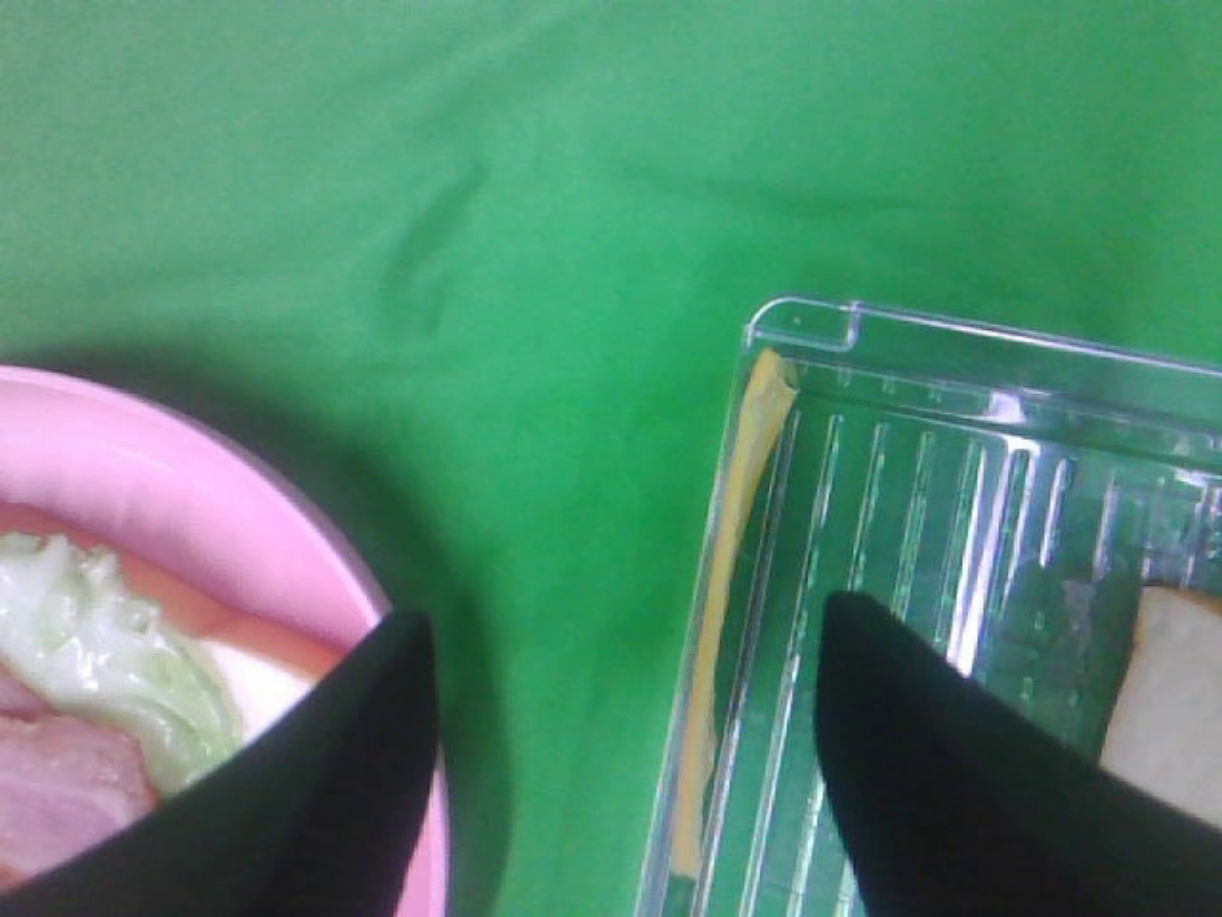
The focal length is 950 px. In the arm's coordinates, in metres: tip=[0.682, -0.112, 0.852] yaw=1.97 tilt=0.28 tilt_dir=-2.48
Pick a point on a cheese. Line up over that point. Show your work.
Cheese: pixel (722, 574)
Where the gripper would land: (635, 507)
Offset right in the image ≈ 0.021 m
Offset up in the image ≈ -0.014 m
Image right, in the arm's axes = (cos(yaw), sin(yaw)) = (cos(1.97), sin(1.97)) = (-0.389, 0.921)
Image up, in the arm's axes = (-sin(yaw), cos(yaw)) = (-0.921, -0.389)
Move = offset right × image right + offset up × image up = 0.021 × (-0.389, 0.921) + (-0.014) × (-0.921, -0.389) = (0.005, 0.025) m
Target = tip + move = (0.682, -0.112) + (0.005, 0.025) = (0.687, -0.087) m
Distance to move = √(0.005² + 0.025²) = 0.025 m
Lined up before moving (within 0.02 m)? 0.025 ≥ 0.02, so no
